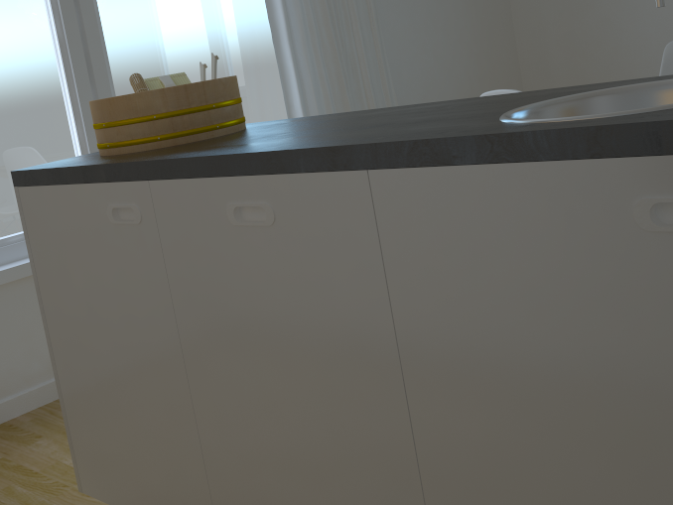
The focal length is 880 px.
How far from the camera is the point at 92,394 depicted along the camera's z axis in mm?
2166

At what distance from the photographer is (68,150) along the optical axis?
3495 millimetres

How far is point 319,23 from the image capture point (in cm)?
420

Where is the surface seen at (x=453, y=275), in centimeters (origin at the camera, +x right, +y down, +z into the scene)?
(17, 3, 128)

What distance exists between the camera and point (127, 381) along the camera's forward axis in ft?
6.66

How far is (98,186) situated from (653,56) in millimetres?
4026

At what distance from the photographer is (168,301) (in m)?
1.82

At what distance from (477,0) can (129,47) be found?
249 cm

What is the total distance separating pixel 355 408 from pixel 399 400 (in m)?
0.11

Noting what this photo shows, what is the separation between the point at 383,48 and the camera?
458 centimetres

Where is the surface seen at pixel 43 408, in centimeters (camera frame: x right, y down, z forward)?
(-109, 57, 334)

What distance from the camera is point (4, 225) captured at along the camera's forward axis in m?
3.32

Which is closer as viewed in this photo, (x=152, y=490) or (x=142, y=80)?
(x=152, y=490)

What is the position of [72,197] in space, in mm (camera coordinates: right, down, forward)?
(-599, -124, 1990)

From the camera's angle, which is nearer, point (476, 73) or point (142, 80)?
point (142, 80)

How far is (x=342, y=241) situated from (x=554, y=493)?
479 millimetres

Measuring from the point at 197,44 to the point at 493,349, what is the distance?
299 centimetres

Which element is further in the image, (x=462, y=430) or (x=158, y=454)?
(x=158, y=454)

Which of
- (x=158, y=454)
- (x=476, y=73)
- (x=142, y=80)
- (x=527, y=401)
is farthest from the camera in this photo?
(x=476, y=73)

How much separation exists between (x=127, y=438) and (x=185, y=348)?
40cm

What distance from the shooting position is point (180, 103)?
6.66 ft

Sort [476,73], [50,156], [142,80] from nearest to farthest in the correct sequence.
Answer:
[142,80] < [50,156] < [476,73]

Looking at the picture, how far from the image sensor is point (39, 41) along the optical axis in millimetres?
3379
